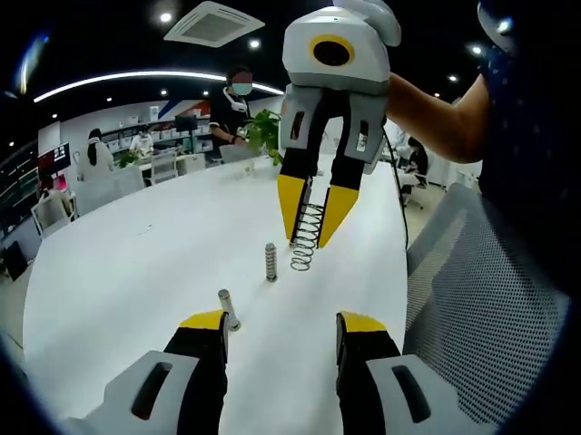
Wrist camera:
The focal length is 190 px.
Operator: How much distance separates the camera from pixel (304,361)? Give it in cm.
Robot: about 15.7 cm
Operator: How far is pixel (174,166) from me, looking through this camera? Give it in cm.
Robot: about 255.2 cm
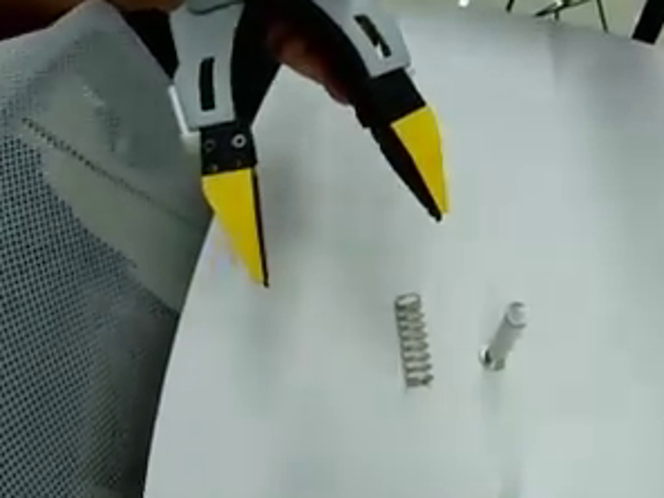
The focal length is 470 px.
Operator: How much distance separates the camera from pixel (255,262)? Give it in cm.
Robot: about 18.6 cm
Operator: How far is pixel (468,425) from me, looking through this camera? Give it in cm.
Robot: about 23.0 cm
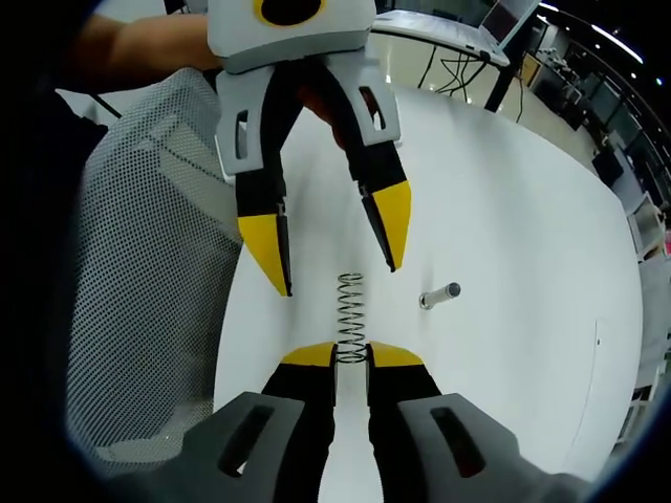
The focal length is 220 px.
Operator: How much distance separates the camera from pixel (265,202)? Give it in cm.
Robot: about 10.0 cm
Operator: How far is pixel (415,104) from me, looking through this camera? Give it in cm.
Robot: about 32.5 cm
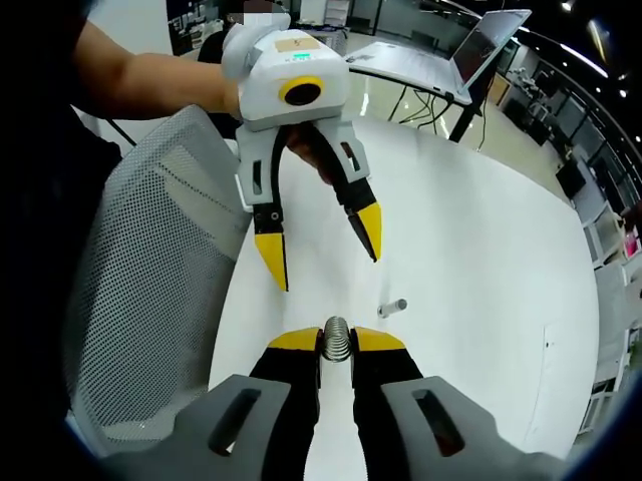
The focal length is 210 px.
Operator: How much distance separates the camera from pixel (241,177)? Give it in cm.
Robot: about 14.2 cm
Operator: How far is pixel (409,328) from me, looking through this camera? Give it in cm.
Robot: about 23.3 cm
